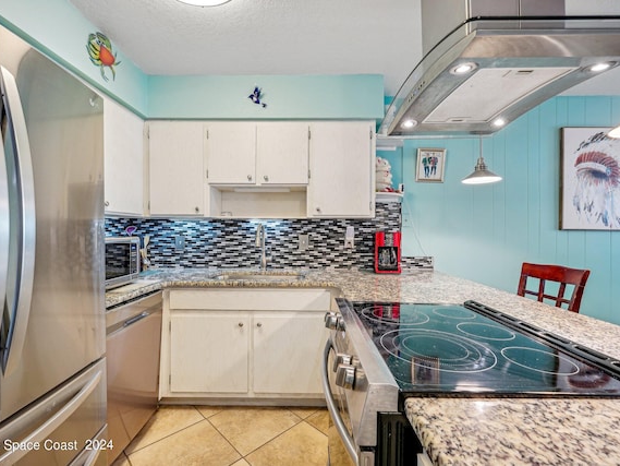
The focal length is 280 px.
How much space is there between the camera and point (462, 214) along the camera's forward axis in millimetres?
2504

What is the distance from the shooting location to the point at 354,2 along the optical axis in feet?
4.82

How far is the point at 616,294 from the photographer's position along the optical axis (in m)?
2.43

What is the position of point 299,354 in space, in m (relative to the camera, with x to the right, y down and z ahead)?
(-0.07, 0.80, 1.85)

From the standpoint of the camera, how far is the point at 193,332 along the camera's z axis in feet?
6.07

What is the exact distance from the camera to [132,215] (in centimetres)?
203

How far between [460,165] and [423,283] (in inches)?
52.2

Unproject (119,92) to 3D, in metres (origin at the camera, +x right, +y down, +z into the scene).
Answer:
(-1.28, -0.95, 1.87)

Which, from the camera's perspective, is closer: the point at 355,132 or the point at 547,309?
the point at 547,309

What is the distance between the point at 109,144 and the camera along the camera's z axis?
180 cm

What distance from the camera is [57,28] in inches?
55.8

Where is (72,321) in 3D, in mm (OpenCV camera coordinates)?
(-812, 302, 949)

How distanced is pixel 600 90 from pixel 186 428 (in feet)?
13.2

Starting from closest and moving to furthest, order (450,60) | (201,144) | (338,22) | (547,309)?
(450,60) < (547,309) < (338,22) < (201,144)

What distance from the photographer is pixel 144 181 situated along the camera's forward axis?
2.16 m

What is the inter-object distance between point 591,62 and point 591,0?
1025 millimetres

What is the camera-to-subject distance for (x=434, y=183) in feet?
8.22

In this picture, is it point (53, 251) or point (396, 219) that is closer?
point (53, 251)

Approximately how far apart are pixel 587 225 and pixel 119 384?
3.62 m

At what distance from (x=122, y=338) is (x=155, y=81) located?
1.89 meters

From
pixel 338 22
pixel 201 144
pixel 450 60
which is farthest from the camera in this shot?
pixel 201 144

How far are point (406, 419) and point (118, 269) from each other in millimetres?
1715

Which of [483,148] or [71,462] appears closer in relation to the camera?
[71,462]
